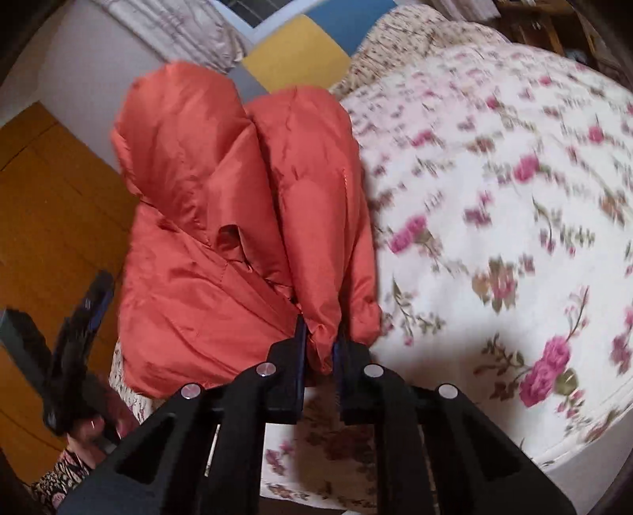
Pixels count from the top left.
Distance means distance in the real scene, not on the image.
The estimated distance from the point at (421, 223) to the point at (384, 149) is 0.130 metres.
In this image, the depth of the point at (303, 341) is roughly 0.102 metres.
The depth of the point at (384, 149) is 0.237 metres.
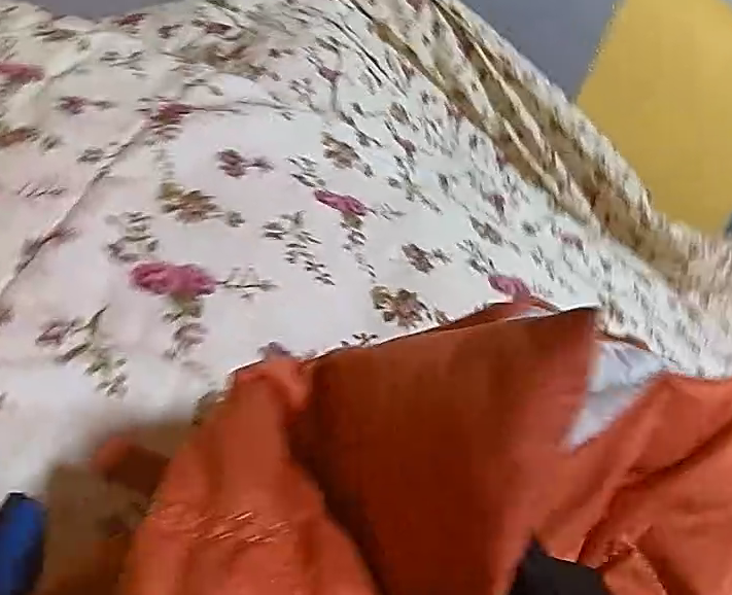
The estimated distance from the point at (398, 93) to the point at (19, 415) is 0.608 metres.
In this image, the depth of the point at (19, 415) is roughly 0.152 metres.
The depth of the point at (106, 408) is 0.169 metres.
